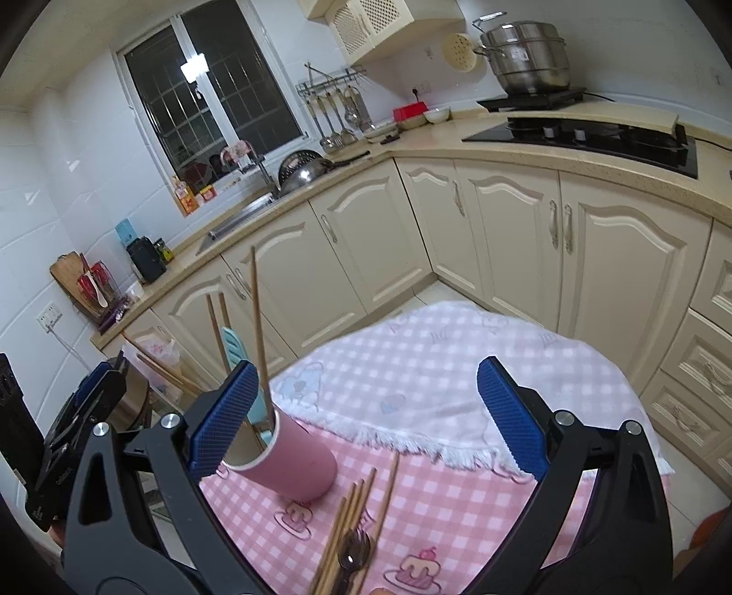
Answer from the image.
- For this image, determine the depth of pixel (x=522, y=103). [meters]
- 0.617 m
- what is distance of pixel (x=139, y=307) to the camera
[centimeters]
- 95.2 cm
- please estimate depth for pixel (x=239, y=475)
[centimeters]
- 28.7 cm
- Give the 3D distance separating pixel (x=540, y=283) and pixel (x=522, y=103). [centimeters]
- 57.3 cm
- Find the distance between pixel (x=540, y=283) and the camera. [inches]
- 31.7 in
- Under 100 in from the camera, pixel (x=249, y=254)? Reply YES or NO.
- YES
